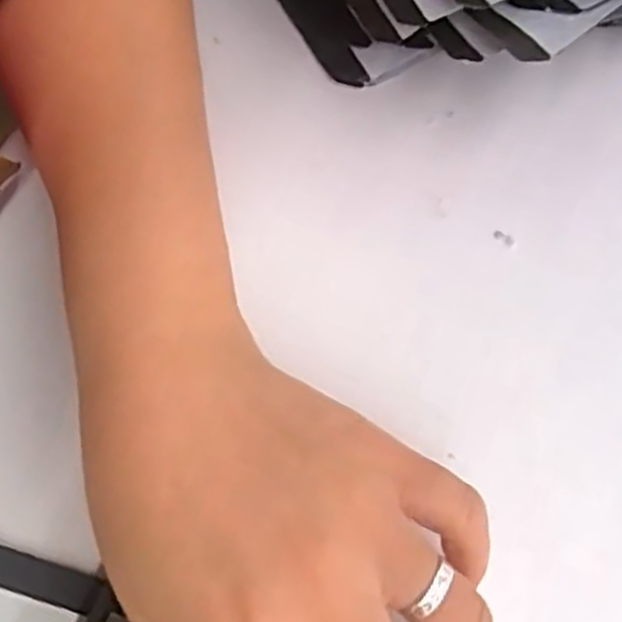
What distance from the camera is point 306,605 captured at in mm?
179

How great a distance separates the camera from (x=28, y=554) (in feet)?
0.790

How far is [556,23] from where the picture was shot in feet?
0.824

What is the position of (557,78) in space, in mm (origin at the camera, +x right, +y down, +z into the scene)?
(98, -93, 277)

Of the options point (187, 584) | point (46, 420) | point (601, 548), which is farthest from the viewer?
point (46, 420)

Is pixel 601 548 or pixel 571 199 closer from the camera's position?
pixel 601 548

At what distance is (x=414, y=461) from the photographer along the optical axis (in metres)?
0.209

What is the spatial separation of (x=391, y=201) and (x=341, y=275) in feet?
0.115

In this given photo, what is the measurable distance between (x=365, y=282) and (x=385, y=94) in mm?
81

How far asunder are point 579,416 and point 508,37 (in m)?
0.133

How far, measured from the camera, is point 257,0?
32.2 cm

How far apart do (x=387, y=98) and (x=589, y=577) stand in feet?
0.595

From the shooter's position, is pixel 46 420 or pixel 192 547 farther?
pixel 46 420

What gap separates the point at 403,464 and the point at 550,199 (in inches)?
4.82

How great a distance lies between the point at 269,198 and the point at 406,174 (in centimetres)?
5.5

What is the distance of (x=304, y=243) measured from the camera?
28.6 centimetres

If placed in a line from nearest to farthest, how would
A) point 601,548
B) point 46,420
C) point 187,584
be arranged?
point 187,584 → point 601,548 → point 46,420

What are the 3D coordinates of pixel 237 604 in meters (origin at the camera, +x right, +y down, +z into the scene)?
(-0.016, 0.062, 0.178)

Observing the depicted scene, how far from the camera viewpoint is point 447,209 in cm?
27.8

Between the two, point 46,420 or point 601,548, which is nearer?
point 601,548

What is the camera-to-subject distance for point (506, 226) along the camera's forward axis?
271mm

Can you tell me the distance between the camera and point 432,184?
281mm

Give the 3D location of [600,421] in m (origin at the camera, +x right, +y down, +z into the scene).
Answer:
(0.093, 0.033, 0.248)
